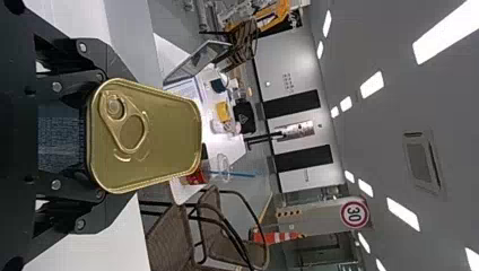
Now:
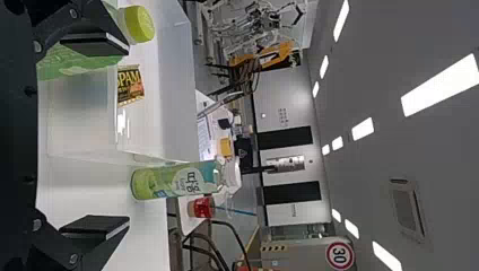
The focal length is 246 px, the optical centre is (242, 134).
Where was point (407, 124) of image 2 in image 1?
[419, 73]
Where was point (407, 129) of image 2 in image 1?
[419, 78]
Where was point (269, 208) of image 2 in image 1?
[282, 175]
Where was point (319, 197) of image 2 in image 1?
[330, 160]
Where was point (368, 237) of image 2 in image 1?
[382, 194]
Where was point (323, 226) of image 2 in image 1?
[337, 188]
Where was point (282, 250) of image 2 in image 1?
[298, 214]
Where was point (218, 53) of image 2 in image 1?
[212, 20]
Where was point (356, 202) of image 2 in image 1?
[368, 161]
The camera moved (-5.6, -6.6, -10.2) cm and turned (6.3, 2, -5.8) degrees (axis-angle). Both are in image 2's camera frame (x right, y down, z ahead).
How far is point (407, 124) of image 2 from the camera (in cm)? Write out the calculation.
Match in image 1: (419, 73)
Lens distortion: small
Without the rotation = (419, 73) rotated by (-6.3, -2, 5.8) degrees = (407, 119)
Disparity in y = 119 − 124 = -5 px, too small to triangulate
Estimated depth ≈ 314.7 cm
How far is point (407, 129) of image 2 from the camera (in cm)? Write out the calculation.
Match in image 1: (419, 78)
Lens distortion: small
Without the rotation = (419, 78) rotated by (-6.3, -2, 5.8) degrees = (407, 124)
Disparity in y = 124 − 129 = -5 px, too small to triangulate
Estimated depth ≈ 315.8 cm
